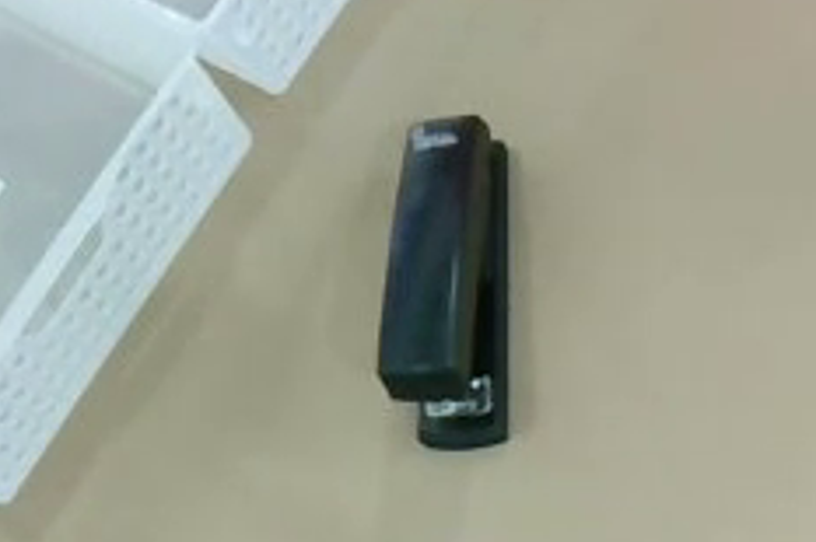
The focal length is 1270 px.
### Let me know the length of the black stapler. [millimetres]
It comes to about 119mm.

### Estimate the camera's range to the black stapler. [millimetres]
412mm from the camera.

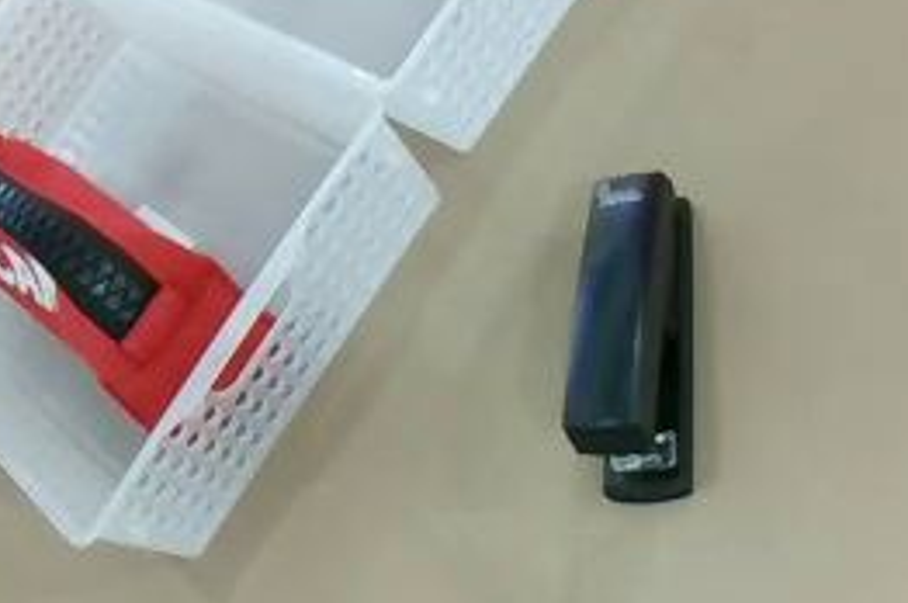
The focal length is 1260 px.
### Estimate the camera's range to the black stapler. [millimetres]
412mm from the camera.

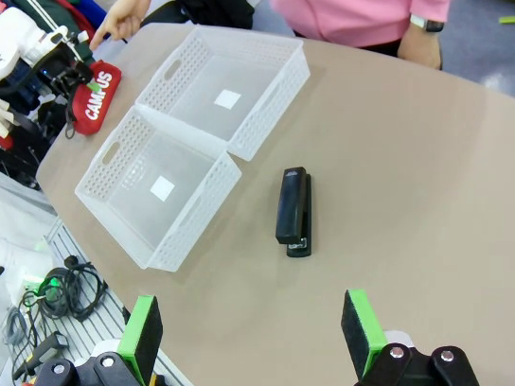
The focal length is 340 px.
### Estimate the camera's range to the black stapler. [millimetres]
411mm from the camera.

